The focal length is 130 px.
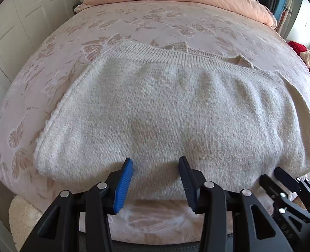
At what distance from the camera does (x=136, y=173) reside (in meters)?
0.12

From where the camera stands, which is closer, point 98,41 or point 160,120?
point 160,120

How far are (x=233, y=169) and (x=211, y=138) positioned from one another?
0.144ft

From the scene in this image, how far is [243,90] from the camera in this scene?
167mm

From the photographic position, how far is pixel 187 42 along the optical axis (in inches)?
11.09

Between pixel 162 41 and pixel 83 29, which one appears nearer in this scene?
pixel 162 41

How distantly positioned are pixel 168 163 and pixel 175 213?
0.232 ft

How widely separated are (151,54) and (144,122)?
0.428 ft

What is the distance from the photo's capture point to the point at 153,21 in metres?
0.35

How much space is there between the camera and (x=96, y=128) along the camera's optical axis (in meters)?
0.14

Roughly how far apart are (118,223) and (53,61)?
402 millimetres

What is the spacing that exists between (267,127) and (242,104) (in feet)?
0.17

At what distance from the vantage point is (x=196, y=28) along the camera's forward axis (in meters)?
0.34

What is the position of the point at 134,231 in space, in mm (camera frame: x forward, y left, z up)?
(126, 26, -134)

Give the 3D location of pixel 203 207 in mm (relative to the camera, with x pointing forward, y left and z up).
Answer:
(61, -27, -46)

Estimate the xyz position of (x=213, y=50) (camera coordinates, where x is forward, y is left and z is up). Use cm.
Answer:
(26.9, -14.6, 18.9)

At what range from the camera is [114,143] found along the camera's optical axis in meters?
0.13

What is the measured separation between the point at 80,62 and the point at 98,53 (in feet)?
0.15

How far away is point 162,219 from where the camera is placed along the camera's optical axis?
5.15 inches

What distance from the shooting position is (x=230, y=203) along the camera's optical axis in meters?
0.06

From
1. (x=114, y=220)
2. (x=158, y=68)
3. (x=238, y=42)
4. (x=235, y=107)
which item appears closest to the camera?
(x=114, y=220)

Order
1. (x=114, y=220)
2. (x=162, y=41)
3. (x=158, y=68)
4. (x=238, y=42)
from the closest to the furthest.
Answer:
(x=114, y=220) → (x=158, y=68) → (x=162, y=41) → (x=238, y=42)
